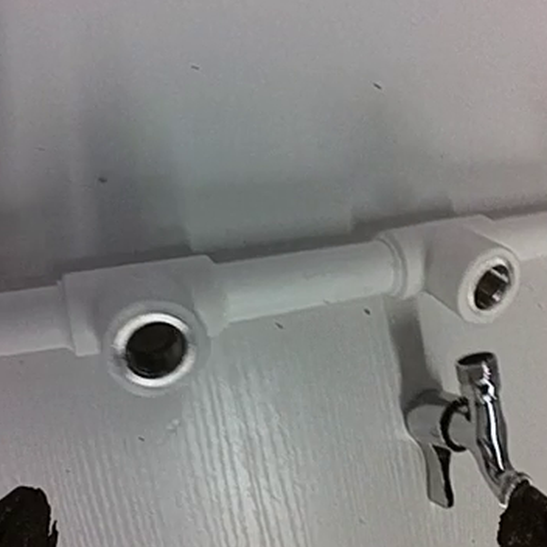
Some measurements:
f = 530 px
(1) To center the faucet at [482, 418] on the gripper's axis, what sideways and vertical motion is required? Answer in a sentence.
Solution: The gripper should go 0.092 meters to the right and 0.078 meters down.
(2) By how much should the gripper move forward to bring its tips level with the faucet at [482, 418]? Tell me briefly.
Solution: 0.106 meters.
